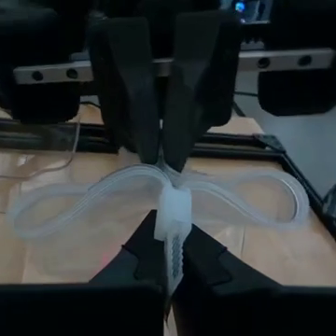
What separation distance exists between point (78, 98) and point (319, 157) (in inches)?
101.05

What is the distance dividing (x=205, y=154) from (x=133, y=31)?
0.534 m

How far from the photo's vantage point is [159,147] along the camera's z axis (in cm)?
11.8

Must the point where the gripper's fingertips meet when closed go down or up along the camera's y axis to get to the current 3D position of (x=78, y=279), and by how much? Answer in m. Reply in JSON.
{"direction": "down", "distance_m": 0.127}

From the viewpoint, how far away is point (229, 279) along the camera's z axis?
0.061 m

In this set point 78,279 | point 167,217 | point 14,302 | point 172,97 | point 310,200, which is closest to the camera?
point 14,302

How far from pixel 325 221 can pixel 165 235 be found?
587 mm

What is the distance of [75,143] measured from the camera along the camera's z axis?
22.47 inches

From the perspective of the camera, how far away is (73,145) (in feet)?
1.870

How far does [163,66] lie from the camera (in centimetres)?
16.2

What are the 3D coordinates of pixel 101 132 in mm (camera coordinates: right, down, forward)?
(-138, -74, 614)

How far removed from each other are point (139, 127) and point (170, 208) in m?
0.040

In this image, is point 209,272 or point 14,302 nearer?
point 14,302

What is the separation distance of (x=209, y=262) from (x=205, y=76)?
9.1 cm

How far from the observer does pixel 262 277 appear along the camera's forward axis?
64mm

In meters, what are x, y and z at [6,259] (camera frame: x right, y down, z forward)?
(-0.214, 0.123, 0.382)

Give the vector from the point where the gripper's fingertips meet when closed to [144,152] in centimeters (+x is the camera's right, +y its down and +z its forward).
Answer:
(-0.8, -2.5, 0.6)

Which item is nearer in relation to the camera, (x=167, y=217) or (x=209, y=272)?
(x=209, y=272)

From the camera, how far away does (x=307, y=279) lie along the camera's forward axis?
487mm

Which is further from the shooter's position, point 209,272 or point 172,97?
point 172,97

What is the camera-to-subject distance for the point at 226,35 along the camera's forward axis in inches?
5.69

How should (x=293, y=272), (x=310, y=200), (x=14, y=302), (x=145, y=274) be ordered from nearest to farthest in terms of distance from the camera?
(x=14, y=302) < (x=145, y=274) < (x=293, y=272) < (x=310, y=200)

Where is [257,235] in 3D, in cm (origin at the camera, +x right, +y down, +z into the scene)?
(15.0, 11.4, 53.1)

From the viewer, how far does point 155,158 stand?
115mm

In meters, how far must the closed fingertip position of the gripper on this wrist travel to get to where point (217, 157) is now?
0.578

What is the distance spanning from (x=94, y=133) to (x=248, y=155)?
1.117ft

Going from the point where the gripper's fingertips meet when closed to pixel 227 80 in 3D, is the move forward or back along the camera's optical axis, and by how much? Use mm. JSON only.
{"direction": "forward", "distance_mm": 50}
